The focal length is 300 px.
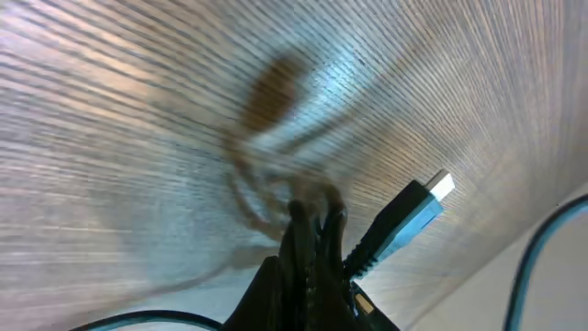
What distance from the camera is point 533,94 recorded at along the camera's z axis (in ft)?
0.733

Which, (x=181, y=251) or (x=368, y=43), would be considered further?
(x=181, y=251)

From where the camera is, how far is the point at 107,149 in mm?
93

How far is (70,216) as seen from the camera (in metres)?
0.102

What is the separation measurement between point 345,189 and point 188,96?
112 mm

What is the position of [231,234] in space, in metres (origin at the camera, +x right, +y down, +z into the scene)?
(-0.032, 0.035, 0.153)

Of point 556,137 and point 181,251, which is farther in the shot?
point 556,137

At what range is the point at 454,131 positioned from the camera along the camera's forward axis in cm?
20.0

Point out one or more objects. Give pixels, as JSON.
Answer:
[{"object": "silver-tipped plug", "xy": [415, 211]}]

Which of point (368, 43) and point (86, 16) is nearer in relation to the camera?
point (86, 16)

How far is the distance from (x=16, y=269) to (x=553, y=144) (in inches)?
18.40

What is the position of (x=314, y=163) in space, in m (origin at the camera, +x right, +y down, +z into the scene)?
(0.010, -0.002, 0.148)

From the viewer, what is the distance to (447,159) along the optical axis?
22.3 centimetres

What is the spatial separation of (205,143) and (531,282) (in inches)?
34.86

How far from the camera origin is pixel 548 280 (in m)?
0.681

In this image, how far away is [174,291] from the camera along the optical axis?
160 millimetres

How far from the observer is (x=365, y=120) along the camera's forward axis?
147mm

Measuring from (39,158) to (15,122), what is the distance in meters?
0.012
